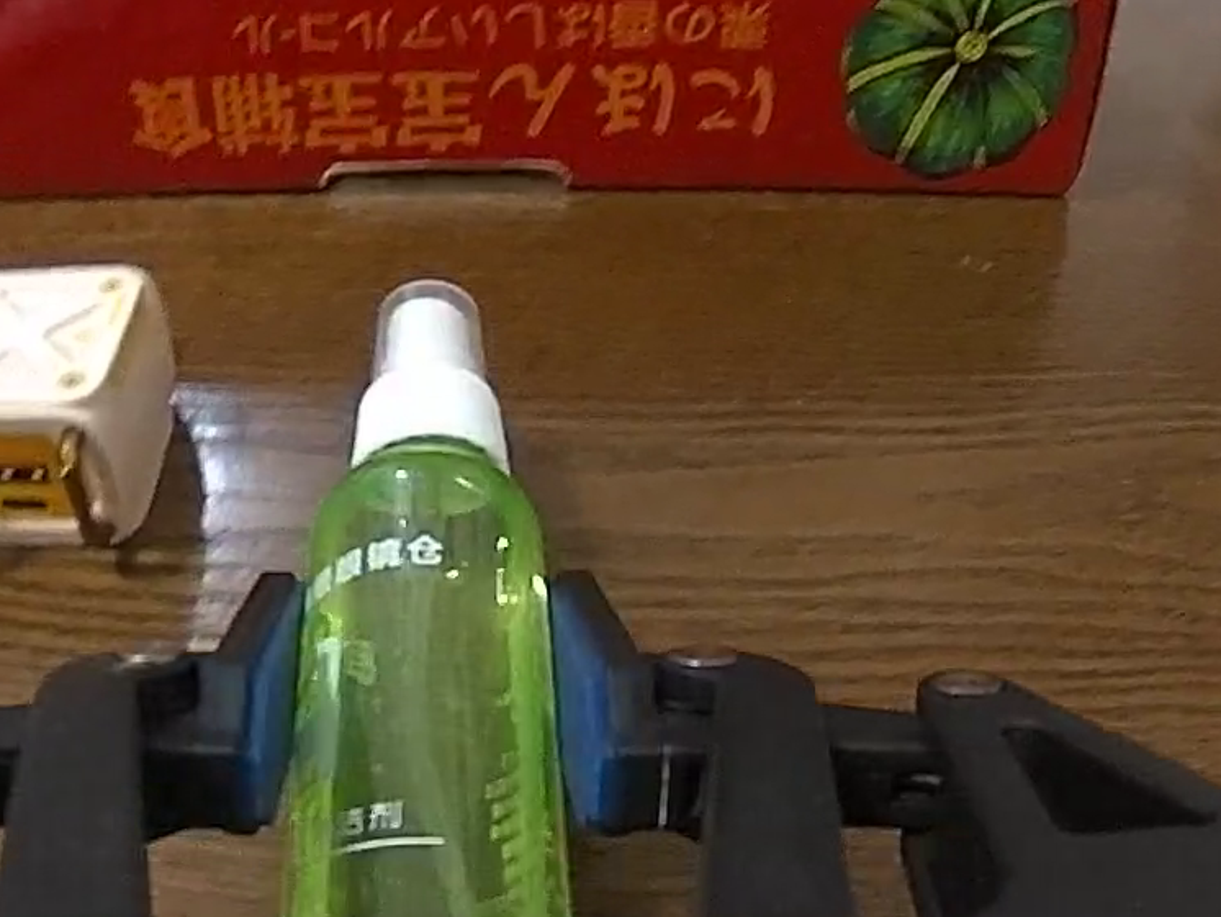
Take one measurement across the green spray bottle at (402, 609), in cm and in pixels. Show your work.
True size ≈ 2.7 cm
Edges: (305, 609), (545, 609)
Apparent size = 545 − 305 = 240 px
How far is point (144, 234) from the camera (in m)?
0.296
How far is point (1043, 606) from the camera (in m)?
0.180
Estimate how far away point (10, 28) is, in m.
0.282
